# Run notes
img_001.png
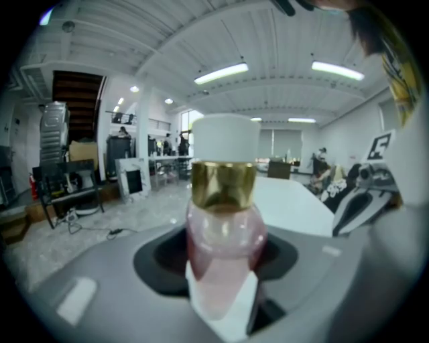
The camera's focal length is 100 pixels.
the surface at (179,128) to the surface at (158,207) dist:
759 cm
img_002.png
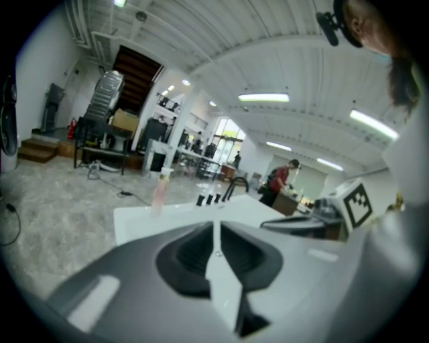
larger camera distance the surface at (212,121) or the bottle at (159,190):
the surface at (212,121)
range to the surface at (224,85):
225 cm
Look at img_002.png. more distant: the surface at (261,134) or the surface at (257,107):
the surface at (261,134)
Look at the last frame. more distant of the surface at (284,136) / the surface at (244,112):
the surface at (284,136)
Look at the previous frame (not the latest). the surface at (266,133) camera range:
537 cm
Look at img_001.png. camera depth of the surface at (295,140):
476 cm
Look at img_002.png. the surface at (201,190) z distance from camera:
255 cm
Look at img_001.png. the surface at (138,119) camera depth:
183 cm
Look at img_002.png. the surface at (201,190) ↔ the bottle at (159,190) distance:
220 cm
